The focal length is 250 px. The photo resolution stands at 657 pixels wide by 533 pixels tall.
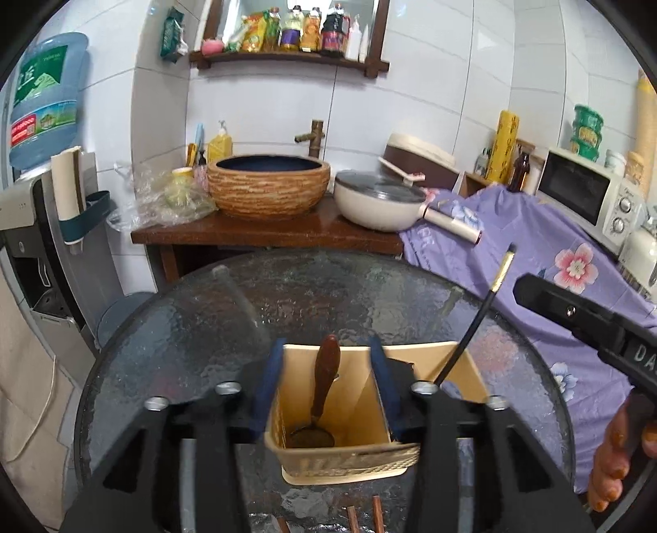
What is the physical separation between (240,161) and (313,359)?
827 millimetres

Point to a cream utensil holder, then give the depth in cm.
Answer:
(345, 455), 10.8 cm

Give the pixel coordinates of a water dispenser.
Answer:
(37, 213)

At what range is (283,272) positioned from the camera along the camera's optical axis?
493mm

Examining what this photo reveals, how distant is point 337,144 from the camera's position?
36.39 inches

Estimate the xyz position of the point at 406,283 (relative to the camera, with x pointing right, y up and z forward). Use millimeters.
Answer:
(166, -16, 517)

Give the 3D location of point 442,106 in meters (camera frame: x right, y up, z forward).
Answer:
(0.506, 0.748, 0.844)

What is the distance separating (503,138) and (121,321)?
1607 millimetres

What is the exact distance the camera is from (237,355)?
0.318 meters

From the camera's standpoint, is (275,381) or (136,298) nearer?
(275,381)

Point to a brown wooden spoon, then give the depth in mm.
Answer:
(322,386), 157 mm

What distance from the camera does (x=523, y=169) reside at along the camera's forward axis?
2.326 feet

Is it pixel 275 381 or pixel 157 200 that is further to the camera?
pixel 157 200

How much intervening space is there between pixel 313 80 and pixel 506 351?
105.1 cm

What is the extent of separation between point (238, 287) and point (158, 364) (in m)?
0.206

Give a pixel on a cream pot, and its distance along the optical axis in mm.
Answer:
(382, 201), 622 mm

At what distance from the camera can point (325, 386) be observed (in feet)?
0.515

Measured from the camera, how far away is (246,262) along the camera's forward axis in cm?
50.7

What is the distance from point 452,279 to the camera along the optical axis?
0.664 m

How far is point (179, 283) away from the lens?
16.45 inches

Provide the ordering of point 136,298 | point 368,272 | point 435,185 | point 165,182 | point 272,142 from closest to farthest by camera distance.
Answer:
point 368,272 < point 165,182 < point 136,298 < point 435,185 < point 272,142

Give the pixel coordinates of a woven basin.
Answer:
[267, 185]

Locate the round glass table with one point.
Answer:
[205, 328]
